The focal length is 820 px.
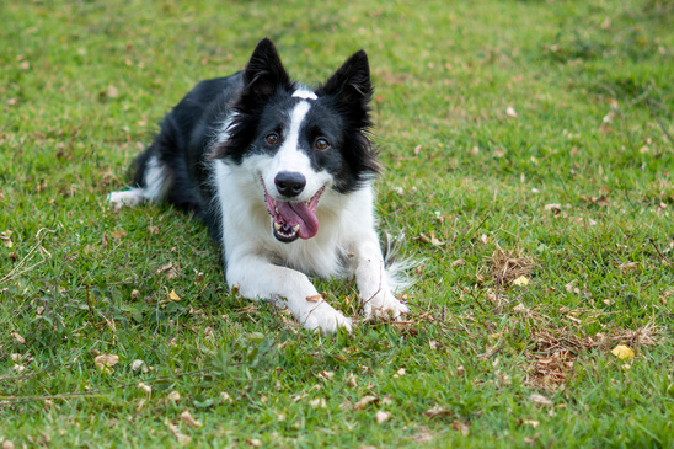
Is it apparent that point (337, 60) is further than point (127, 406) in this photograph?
Yes

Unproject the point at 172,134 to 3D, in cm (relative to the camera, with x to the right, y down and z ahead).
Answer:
(-122, -67, 608)

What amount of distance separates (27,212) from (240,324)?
1.98m

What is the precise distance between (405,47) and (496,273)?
4.74 metres

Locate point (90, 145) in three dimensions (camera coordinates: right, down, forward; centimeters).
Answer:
(-201, -64, 659)

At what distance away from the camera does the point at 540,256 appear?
5.23 meters

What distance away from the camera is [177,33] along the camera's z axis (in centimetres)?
926

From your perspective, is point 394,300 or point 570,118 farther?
point 570,118

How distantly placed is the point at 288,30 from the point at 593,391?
6.60 meters

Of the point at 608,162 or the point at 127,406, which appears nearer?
the point at 127,406

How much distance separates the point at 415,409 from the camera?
3.80m

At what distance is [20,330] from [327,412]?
1.71 meters

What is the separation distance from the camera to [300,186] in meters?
4.48

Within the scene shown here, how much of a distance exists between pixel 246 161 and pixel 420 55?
15.1 feet

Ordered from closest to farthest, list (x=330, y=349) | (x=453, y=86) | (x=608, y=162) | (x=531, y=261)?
(x=330, y=349)
(x=531, y=261)
(x=608, y=162)
(x=453, y=86)

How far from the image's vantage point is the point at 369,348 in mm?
4242

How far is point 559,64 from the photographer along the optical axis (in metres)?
8.79

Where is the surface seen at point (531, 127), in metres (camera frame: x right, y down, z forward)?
(1.66, -0.83, 7.30)

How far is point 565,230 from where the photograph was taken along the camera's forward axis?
552 centimetres

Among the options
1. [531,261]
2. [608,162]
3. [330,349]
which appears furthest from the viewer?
[608,162]

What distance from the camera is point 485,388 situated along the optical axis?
154 inches

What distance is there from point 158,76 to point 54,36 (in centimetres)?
155

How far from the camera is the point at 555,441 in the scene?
3534mm
